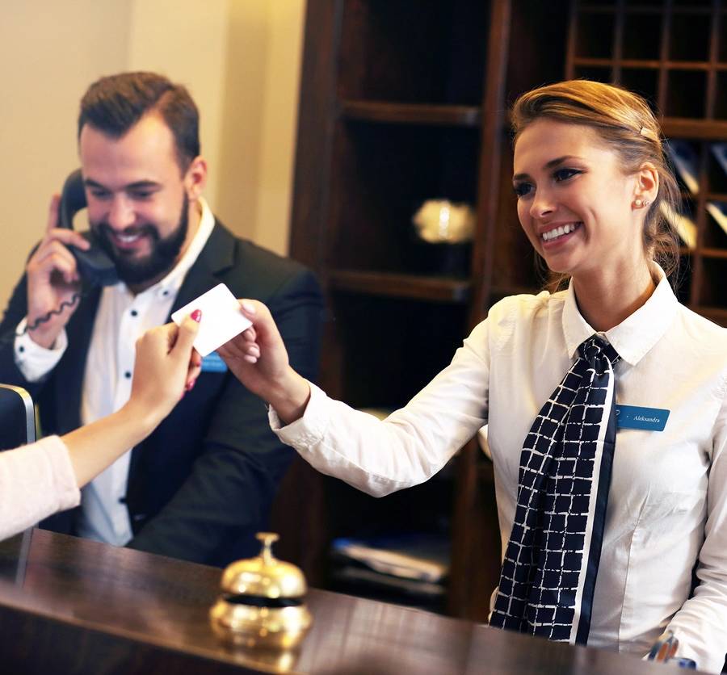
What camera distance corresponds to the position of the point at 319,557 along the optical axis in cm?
347

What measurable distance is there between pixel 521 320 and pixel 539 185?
0.26 metres

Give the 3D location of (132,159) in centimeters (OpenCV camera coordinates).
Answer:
(-61, -47, 293)

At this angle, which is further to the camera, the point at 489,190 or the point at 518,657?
the point at 489,190

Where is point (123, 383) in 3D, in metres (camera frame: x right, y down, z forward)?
(-0.64, 0.12, 2.95)

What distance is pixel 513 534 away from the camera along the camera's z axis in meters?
1.92

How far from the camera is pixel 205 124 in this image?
3516mm

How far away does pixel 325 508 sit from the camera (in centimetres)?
347

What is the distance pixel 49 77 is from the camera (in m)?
3.17

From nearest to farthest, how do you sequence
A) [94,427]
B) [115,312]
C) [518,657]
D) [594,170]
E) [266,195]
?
[518,657] < [94,427] < [594,170] < [115,312] < [266,195]

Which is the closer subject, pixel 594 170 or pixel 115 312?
pixel 594 170

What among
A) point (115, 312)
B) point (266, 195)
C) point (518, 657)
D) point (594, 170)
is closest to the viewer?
point (518, 657)

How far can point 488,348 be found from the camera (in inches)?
81.6

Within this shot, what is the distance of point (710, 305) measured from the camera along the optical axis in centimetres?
315

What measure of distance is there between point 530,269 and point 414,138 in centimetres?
65

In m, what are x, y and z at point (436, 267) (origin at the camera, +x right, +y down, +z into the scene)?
(0.25, -0.24, 3.71)

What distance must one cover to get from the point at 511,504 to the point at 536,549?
135 mm

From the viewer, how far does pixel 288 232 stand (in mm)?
3480

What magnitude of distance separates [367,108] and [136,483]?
4.28 ft

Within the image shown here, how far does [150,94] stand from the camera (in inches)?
117

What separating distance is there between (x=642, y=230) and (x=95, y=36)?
195cm

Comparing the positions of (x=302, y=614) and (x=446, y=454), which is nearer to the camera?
(x=302, y=614)

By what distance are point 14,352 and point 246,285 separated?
2.16 ft
